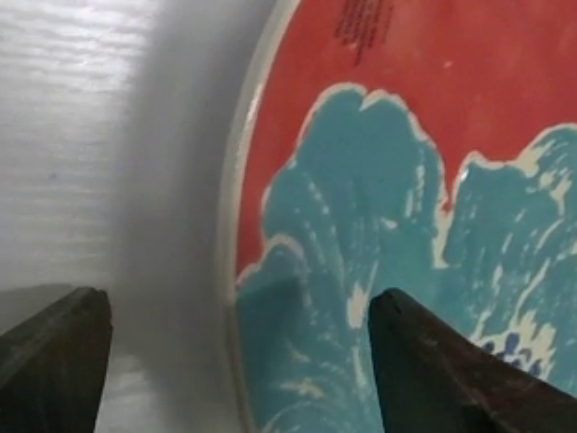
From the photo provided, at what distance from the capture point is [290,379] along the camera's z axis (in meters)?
0.158

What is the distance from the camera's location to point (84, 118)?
5.55 inches

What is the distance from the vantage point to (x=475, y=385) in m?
0.092

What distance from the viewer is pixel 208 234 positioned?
0.526 ft

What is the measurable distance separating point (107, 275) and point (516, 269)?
119 mm

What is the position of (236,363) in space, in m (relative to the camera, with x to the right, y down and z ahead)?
(-0.010, 0.028, 0.140)

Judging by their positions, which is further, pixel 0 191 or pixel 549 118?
pixel 549 118

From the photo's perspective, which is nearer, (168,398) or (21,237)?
(21,237)

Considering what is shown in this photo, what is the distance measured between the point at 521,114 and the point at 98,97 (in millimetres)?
116

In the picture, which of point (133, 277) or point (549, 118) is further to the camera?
point (549, 118)

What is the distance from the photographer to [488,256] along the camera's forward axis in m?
0.202

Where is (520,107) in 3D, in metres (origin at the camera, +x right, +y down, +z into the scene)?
(0.062, -0.029, 0.199)

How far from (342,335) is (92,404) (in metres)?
0.060

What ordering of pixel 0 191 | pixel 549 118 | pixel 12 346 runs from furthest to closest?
pixel 549 118, pixel 0 191, pixel 12 346

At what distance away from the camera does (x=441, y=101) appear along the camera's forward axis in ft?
0.594

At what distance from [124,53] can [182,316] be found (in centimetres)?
5.7

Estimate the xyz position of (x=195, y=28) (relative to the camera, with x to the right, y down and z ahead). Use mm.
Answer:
(-19, -39, 152)

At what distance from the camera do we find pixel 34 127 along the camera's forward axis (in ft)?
0.445

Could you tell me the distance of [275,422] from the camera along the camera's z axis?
5.97 inches

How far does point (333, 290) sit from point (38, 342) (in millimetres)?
74

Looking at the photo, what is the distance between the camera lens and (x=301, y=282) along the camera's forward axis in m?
0.158

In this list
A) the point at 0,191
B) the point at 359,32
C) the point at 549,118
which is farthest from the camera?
the point at 549,118

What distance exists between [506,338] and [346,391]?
62mm
